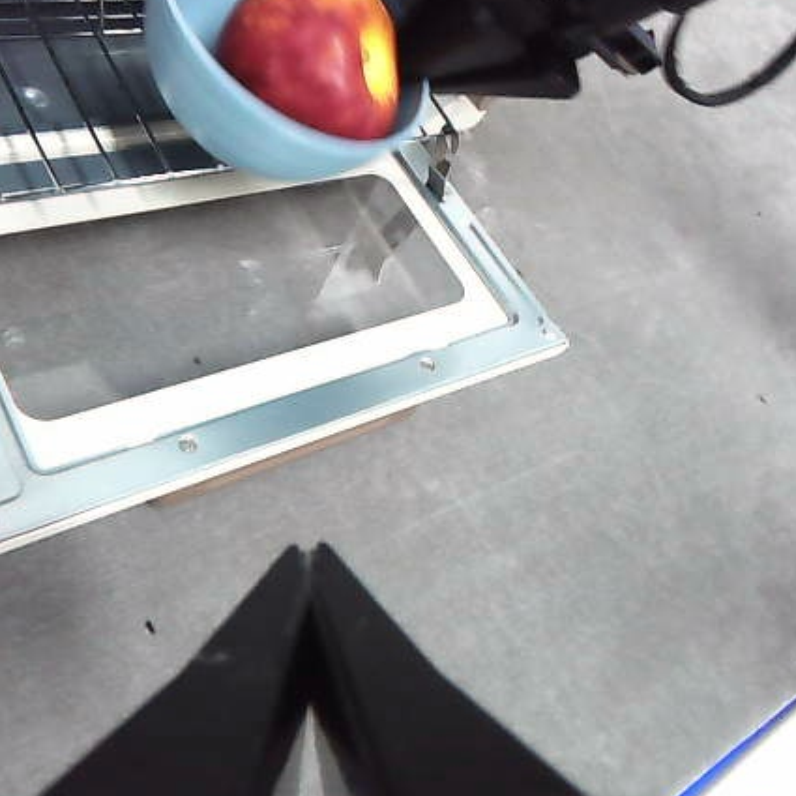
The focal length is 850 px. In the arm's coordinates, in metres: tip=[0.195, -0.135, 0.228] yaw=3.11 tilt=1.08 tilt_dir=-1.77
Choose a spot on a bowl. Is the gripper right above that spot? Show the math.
Bowl: at (199, 85)
Spot straight below the gripper: below the image
Gap right in the image ~ -0.020 m
Gap up in the image ~ 0.236 m
Image right, in the arm's axes = (cos(yaw), sin(yaw)) = (cos(3.11), sin(3.11)) = (-1.000, 0.032)
Image up, in the arm's axes = (-sin(yaw), cos(yaw)) = (-0.032, -1.000)
Move = gap right * image right + gap up * image up = -0.020 * (-1.000, 0.032) + 0.236 * (-0.032, -1.000) = (0.012, -0.237) m
Goal = tip + move = (0.195, -0.135) + (0.012, -0.237) = (0.207, -0.372) m
Length of the move = sqrt(0.012**2 + (-0.237)**2) = 0.237 m
Lined up (within 0.02 m)? 0.237 >= 0.02, so no
